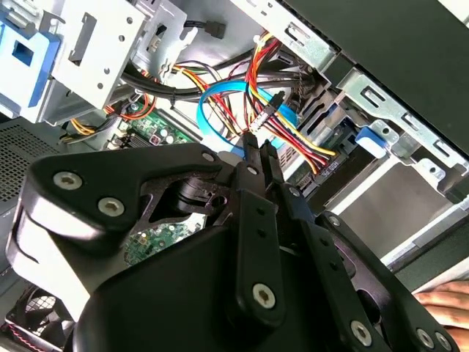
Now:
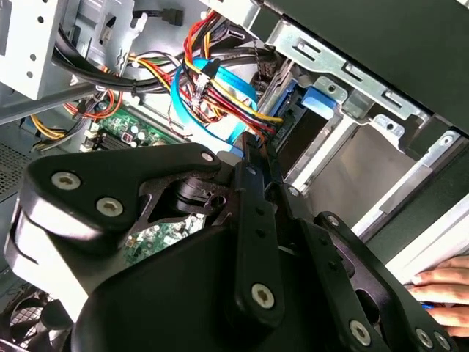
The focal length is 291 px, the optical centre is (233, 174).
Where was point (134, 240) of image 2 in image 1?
[147, 238]
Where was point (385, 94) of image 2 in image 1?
[437, 143]
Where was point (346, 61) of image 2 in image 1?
[406, 112]
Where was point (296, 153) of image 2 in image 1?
[339, 184]
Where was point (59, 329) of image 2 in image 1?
[70, 320]
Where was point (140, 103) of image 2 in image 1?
[171, 108]
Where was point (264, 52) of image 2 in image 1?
[306, 77]
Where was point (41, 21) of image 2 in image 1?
[121, 40]
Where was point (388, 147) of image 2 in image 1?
[415, 180]
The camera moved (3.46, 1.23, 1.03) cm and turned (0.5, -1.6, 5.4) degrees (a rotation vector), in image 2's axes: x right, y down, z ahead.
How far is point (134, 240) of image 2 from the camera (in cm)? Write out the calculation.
Same point in image 1: (147, 238)
Lens distortion: small
With the camera's turn undone = (147, 238) rotated by (-0.5, 1.6, -5.4) degrees = (162, 248)
Shift in x = 162 − 134 = 28 px
Pixels from centre = 162 − 233 = -71 px
Depth = (focal length × move right − pixels from centre × move ahead) / shift = (291 × 3.46 − (-71) × 1.03) / 28 = (1006.86 − (-73.13)) / 28 = 1079.99 / 28 = 38.6 cm
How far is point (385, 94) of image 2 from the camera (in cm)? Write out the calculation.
Same point in image 1: (437, 143)
Lens distortion: small
With the camera's turn undone = (437, 143) rotated by (-0.5, 1.6, -5.4) degrees = (445, 125)
Shift in x = 445 − 385 = 60 px
Pixels from centre = 445 − 233 = 212 px
Depth = (focal length × move right − pixels from centre × move ahead) / shift = (291 × 3.46 − 212 × 1.03) / 60 = (1006.86 − 218.36) / 60 = 788.5 / 60 = 13.1 cm
